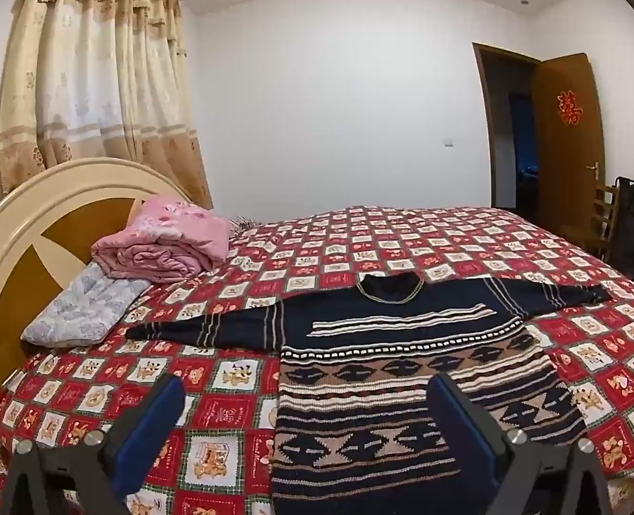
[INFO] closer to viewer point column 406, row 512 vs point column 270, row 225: Point column 406, row 512
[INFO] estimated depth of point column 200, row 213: 1.178 metres
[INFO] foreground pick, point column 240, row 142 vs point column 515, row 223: Point column 515, row 223
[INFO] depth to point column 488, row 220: 1.181 metres
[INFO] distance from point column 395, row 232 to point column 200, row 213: 0.828 metres
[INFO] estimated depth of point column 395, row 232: 1.146 metres
